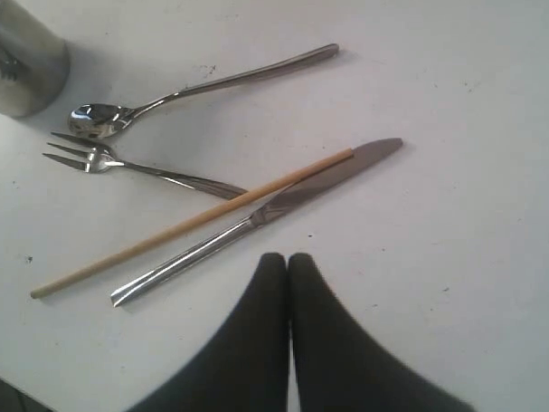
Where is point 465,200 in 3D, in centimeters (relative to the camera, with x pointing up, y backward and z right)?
(0.3, -26.1, 11.2)

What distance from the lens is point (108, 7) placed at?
369 mm

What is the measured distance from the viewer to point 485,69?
28.0cm

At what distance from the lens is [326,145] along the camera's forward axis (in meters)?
0.289

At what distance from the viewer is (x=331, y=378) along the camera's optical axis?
0.066 metres

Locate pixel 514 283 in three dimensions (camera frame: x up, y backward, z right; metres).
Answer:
(-0.042, -0.245, 0.130)

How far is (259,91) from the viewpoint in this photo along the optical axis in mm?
312

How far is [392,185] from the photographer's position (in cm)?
27.4

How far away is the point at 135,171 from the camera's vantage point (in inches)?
12.55

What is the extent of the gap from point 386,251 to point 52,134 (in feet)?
0.863

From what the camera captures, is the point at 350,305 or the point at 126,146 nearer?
the point at 350,305

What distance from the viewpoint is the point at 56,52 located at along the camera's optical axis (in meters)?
0.346

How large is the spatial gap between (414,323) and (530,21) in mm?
205

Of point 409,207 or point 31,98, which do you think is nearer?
point 409,207

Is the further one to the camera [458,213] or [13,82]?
[13,82]

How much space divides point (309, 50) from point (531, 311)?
212 mm

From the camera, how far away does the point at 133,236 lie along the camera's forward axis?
0.306 m

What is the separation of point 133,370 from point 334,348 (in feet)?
0.799

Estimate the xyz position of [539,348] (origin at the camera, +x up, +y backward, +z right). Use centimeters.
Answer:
(-7.3, -23.4, 13.7)

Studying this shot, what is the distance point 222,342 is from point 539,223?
0.232 m

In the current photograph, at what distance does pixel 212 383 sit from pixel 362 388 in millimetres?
21
